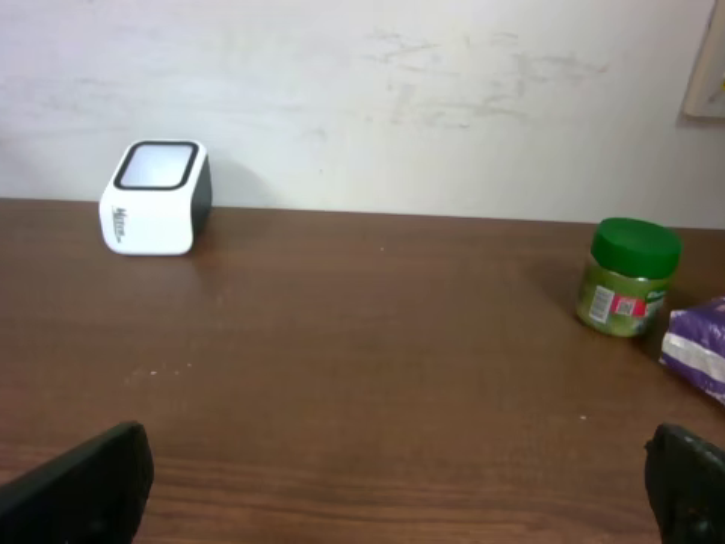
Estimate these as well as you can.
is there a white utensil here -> no
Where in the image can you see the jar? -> (627, 275)
